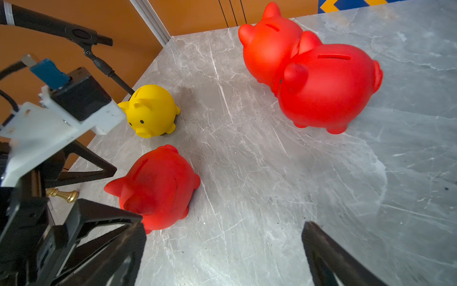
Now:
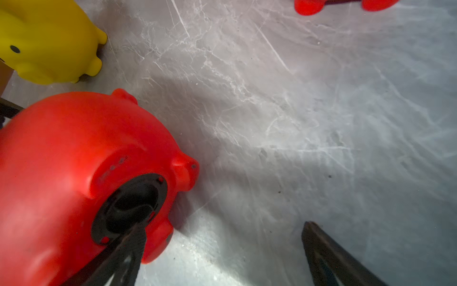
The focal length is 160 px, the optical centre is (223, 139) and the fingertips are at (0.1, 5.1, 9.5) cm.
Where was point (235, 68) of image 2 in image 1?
[258, 148]
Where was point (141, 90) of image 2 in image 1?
[200, 149]
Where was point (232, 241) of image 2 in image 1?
[250, 248]
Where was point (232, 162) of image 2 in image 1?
[253, 202]
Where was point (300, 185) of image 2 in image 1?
[289, 221]
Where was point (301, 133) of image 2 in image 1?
[291, 192]
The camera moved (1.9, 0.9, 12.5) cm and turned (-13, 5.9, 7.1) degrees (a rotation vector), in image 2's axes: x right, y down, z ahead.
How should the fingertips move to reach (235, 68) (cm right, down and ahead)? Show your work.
In image 1: (258, 148)
Lens distortion: small, but non-square pixels can throw off triangulation
Depth by eye: about 15.7 cm
Right of the camera: about 1.2 cm
Down from the camera: about -6.5 cm
From the fingertips = (right, down, depth) - fingertips = (1.2, -6.5, 15.7) - (0.1, 5.1, 9.5) = (1.1, -11.6, 6.2) cm
Is that point where the fingertips would close? no
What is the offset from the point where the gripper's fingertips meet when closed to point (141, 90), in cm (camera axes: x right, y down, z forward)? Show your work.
In image 1: (200, 149)
Lens distortion: small
Corrected for the turn = (200, 149) rotated by (13, -5.9, -7.1) degrees = (182, 116)
Disparity in x = 182 - 141 = 41 px
Pixels from centre = 182 - 223 = -41 px
Depth = (focal length * move right - pixels from centre * move ahead) / disparity = (160 * 1.9 - (-41) * 12.5) / 41 = (304 - (-512.5)) / 41 = 816.5 / 41 = 19.9 cm
Right of the camera: about -10.1 cm
Down from the camera: about -5.7 cm
From the fingertips = (right, down, depth) - fingertips = (-10.1, -5.7, 19.9) - (0.1, 5.1, 9.5) = (-10.2, -10.8, 10.4) cm
Is that point where the fingertips would close? no
